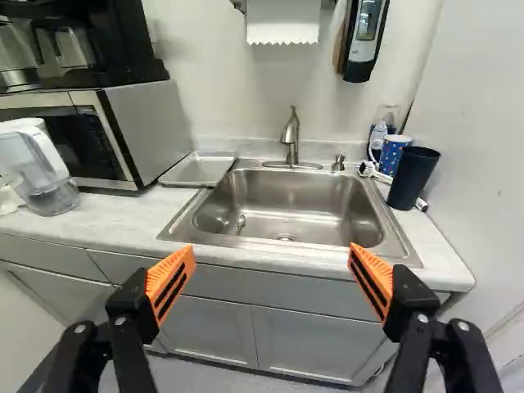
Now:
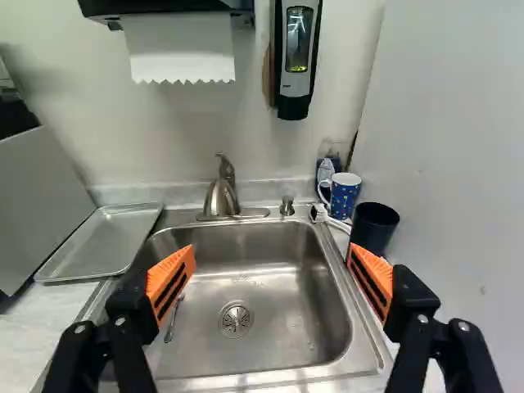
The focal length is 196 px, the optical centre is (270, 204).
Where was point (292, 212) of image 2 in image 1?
[342, 168]
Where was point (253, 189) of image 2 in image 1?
[311, 148]
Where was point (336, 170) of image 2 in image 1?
[389, 132]
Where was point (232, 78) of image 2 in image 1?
[316, 40]
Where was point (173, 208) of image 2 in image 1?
[244, 157]
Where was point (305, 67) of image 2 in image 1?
[373, 36]
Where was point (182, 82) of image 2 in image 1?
[280, 43]
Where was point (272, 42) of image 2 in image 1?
[347, 17]
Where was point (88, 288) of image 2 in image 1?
[191, 191]
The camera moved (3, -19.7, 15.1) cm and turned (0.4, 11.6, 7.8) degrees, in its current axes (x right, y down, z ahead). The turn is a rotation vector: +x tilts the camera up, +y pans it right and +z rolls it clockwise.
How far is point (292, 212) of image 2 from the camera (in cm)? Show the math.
Match in image 1: (342, 168)
Lens distortion: small
Corrected for the turn = (342, 168) rotated by (-0.4, -11.6, -7.8) degrees = (295, 165)
Parallax in y = 165 - 212 = -47 px
Pixels from centre = 165 - 204 = -39 px
Depth = (focal length * move down - pixels from centre * move ahead) / parallax = (196 * (-19.7) - (-39) * 15.1) / (-47) = (-3861.2 - (-588.9)) / (-47) = -3272.3 / (-47) = 69.6 cm
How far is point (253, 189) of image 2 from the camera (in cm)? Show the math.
Match in image 1: (311, 148)
Lens distortion: small
Corrected for the turn = (311, 148) rotated by (-0.4, -11.6, -7.8) degrees = (263, 148)
Parallax in y = 148 - 189 = -41 px
Pixels from centre = 148 - 204 = -56 px
Depth = (focal length * move down - pixels from centre * move ahead) / parallax = (196 * (-19.7) - (-56) * 15.1) / (-41) = (-3861.2 - (-845.6)) / (-41) = -3015.6 / (-41) = 73.6 cm
